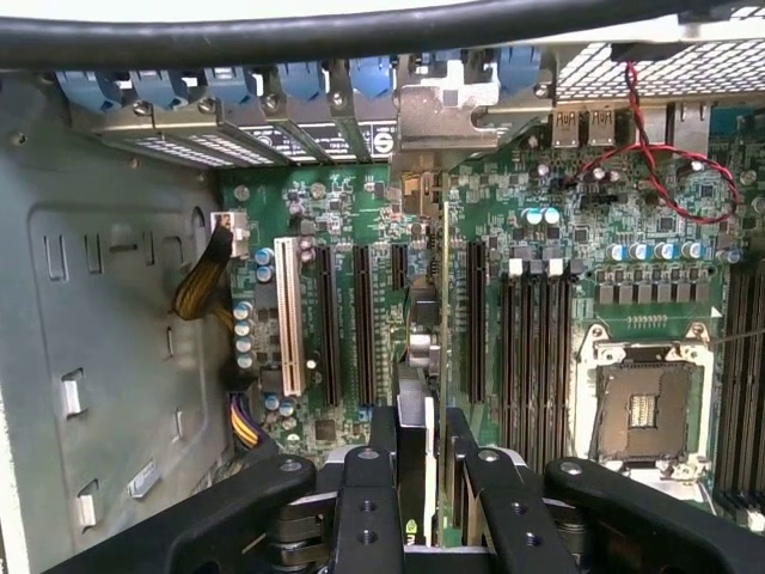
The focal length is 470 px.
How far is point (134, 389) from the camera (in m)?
0.18
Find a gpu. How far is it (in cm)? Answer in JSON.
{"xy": [423, 354], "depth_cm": 14.9}
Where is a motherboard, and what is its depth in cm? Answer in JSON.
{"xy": [575, 227], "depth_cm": 25.3}
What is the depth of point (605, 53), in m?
0.15
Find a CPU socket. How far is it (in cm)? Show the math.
Position in the image: (640, 405)
Endpoints: (571, 394), (711, 394)
Size in the image = 711 − 571 = 140 px
Actual size ≈ 7.9 cm
Distance from the camera = focal length × actual size / size in the image = 470 × 7.9 / 140 = 26.5 cm
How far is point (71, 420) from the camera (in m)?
0.15
